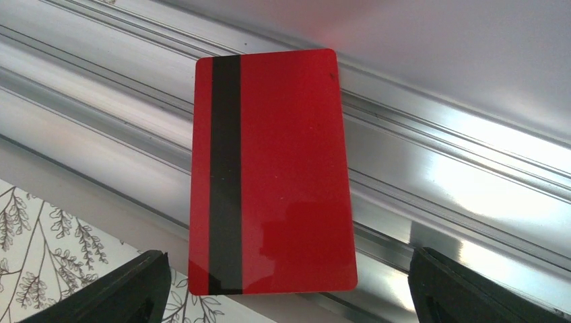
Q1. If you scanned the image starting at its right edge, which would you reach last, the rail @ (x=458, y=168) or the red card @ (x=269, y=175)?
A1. the red card

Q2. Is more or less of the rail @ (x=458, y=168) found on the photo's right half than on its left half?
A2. more

